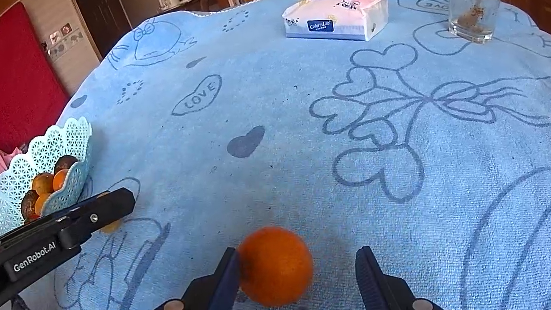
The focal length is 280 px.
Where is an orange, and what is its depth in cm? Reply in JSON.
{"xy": [275, 258], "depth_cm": 12.2}
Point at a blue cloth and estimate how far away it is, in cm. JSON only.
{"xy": [496, 176], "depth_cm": 14.6}
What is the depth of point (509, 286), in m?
0.104
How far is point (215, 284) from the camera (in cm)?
9.0
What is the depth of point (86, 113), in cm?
33.5
